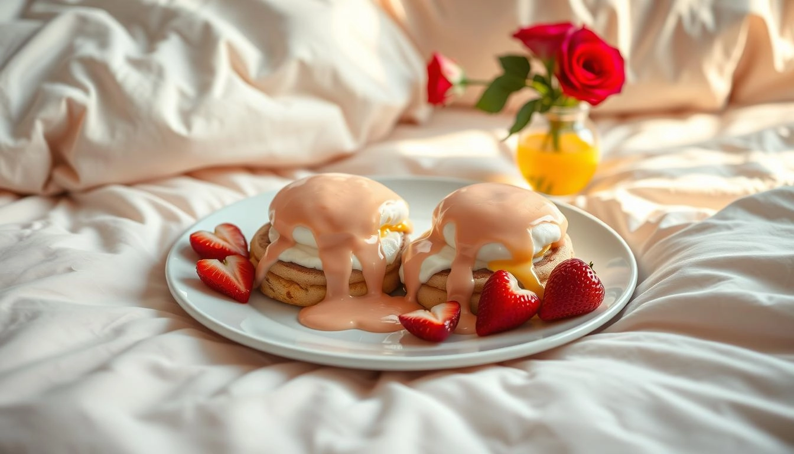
[INFO] longest extent of the white plate located at (401, 343): 0.26 m
[INFO] required jaw opening for the glass vase located at (560, 150): 0.06 m
[INFO] the red rose located at (589, 67) measured width: 0.05 m
[INFO] the strawberry located at (504, 304) - width: 0.03 m
[INFO] greater camera distance (the red rose located at (589, 67), the strawberry located at (504, 304)): The red rose
